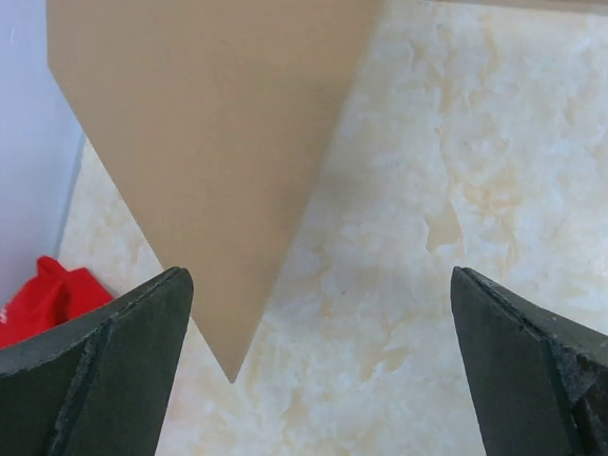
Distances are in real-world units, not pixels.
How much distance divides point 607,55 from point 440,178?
14.2 cm

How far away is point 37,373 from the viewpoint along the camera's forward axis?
0.072m

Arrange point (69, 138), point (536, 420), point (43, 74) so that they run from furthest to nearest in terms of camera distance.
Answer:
point (69, 138) > point (43, 74) > point (536, 420)

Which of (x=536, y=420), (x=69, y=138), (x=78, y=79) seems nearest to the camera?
(x=536, y=420)

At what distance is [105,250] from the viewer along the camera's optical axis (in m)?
0.551

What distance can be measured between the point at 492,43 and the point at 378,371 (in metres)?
0.277

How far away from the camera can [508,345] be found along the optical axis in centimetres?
10.3

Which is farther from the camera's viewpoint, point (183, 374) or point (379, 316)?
point (183, 374)

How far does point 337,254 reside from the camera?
40.0 centimetres

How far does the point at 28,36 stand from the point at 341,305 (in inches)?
18.35

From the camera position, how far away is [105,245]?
21.71 inches

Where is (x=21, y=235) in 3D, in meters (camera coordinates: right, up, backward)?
(-0.353, -0.009, -0.579)

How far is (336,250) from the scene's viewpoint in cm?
40.1

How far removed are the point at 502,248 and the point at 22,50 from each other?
0.548 meters

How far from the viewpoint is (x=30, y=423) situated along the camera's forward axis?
70 millimetres

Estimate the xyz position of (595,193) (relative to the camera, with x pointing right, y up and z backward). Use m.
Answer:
(0.203, 0.024, -0.306)

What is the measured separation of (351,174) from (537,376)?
0.319 m

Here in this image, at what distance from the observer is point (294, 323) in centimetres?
41.8

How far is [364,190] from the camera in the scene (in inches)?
15.42

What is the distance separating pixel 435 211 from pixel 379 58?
0.469ft

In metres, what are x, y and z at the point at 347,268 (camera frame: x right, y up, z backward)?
(0.038, -0.035, -0.395)

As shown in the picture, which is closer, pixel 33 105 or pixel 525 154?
pixel 525 154

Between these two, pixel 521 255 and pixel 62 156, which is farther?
pixel 62 156
